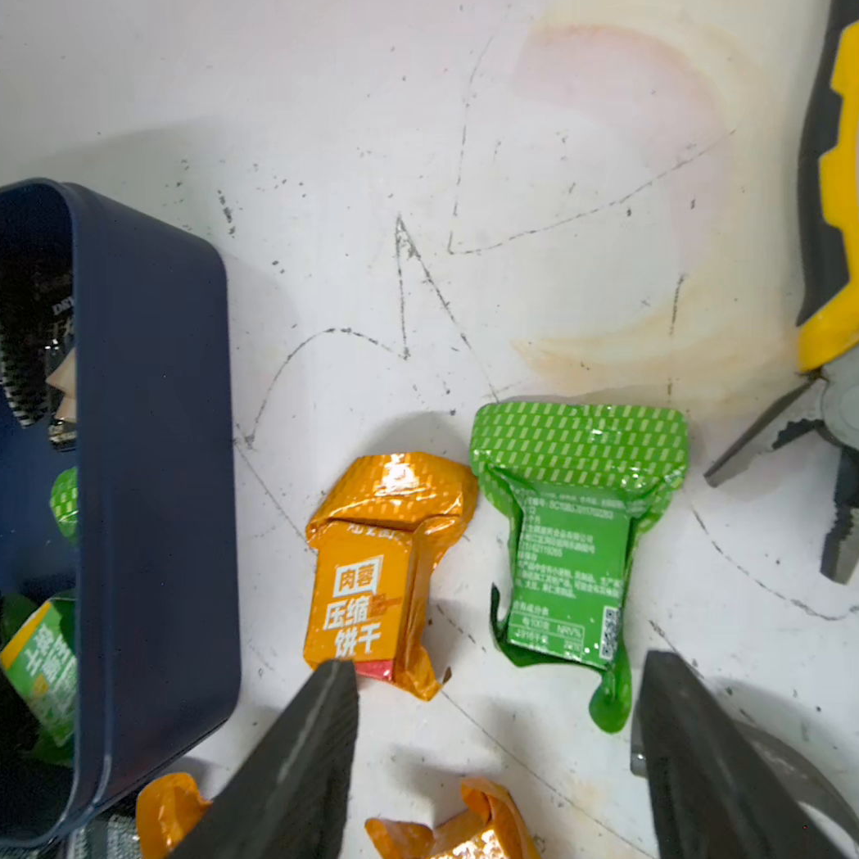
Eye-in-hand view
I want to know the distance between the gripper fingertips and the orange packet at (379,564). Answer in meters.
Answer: It measures 0.090 meters.
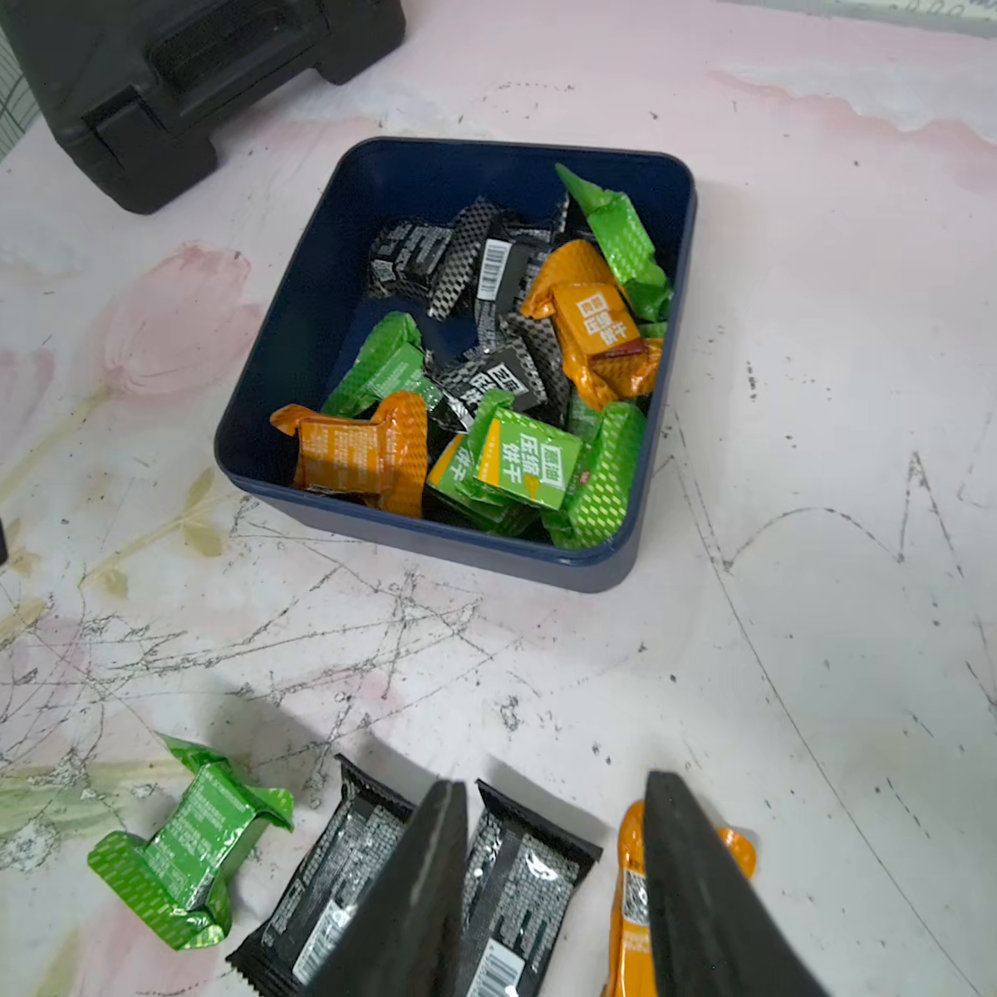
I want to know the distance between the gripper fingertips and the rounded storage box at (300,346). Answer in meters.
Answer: It measures 0.255 meters.
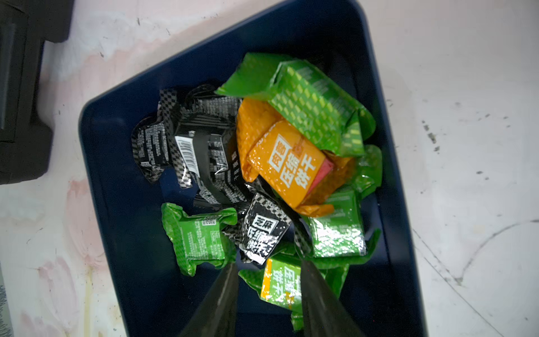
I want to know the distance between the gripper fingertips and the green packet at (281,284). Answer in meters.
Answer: It measures 0.046 meters.
